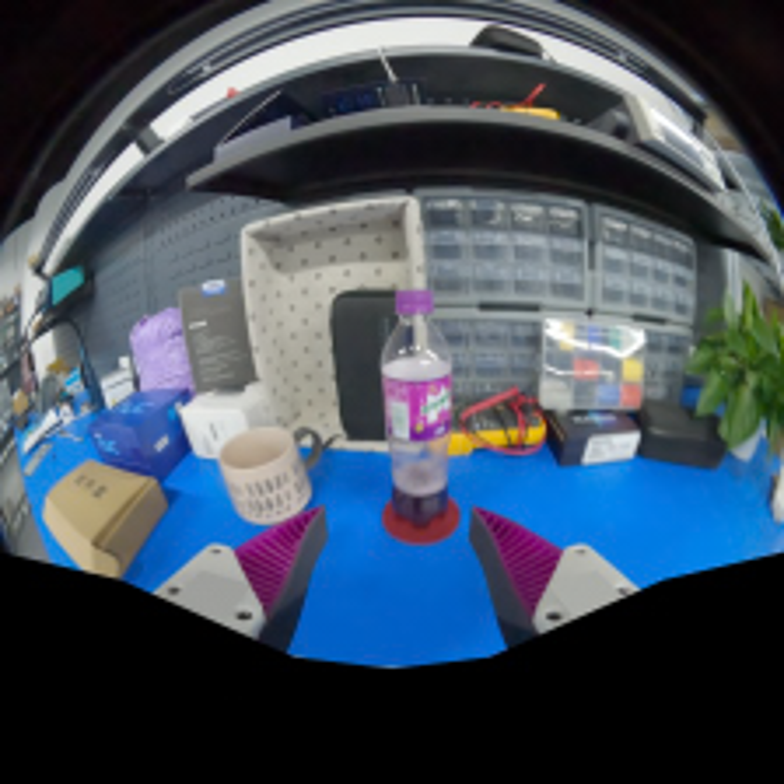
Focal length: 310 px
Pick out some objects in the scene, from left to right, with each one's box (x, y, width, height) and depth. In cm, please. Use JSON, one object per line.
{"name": "purple bag", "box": [130, 308, 66, 84], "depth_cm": 45.8}
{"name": "white box", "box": [182, 382, 91, 76], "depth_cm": 41.2}
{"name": "beige mug", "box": [217, 427, 105, 98], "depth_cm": 28.4}
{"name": "polka dot fabric bin", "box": [242, 196, 185, 242], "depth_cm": 43.5}
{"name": "black case", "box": [332, 290, 64, 151], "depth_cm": 37.4}
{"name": "plastic bottle", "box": [382, 290, 70, 235], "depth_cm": 23.0}
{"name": "red round coaster", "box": [382, 497, 76, 49], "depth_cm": 30.9}
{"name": "clear plastic drawer cabinet", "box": [416, 189, 172, 119], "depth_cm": 40.3}

